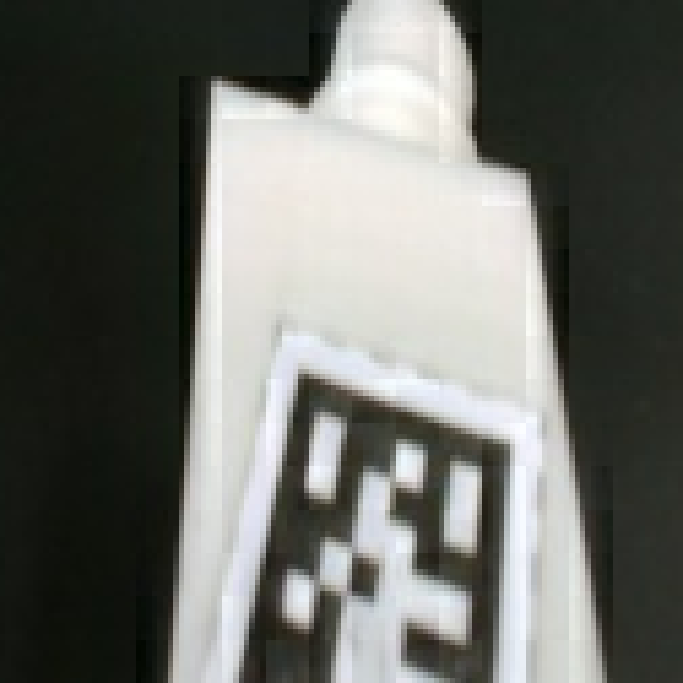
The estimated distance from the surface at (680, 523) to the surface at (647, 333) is 2.1 centimetres.
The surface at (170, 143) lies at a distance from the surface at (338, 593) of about 9.6 centimetres.
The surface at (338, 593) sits 6.0 centimetres from the camera.
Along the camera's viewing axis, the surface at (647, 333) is 13.7 centimetres out.
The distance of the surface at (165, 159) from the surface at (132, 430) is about 3.3 centimetres.
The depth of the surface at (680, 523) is 12.3 centimetres.
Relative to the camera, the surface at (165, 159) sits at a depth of 14.5 centimetres.
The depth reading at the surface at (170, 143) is 14.7 centimetres.
